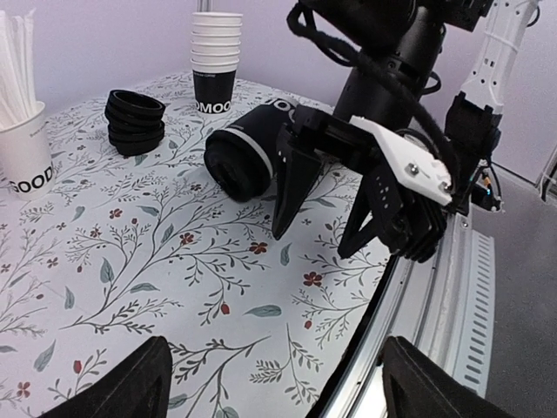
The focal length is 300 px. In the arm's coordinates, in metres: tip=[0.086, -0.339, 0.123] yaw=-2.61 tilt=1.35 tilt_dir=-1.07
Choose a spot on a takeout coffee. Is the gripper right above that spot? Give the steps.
Takeout coffee: at (243, 153)
Going straight down, the gripper lands at: (252, 417)
Offset right in the picture: about -0.028 m
Offset up in the picture: about 0.230 m
Picture right, in the arm's axes = (cos(yaw), sin(yaw)) = (cos(-2.61), sin(-2.61)) = (-0.862, -0.507)
Picture up, in the arm's axes = (-sin(yaw), cos(yaw)) = (0.507, -0.862)
Move = offset right * picture right + offset up * picture up = -0.028 * (-0.862, -0.507) + 0.230 * (0.507, -0.862) = (0.141, -0.184) m
Goal = tip + move = (0.086, -0.339) + (0.141, -0.184) = (0.227, -0.523) m
Distance to move = sqrt(0.141^2 + (-0.184)^2) = 0.232 m
Lined up (within 0.02 m)? 0.232 >= 0.02, so no
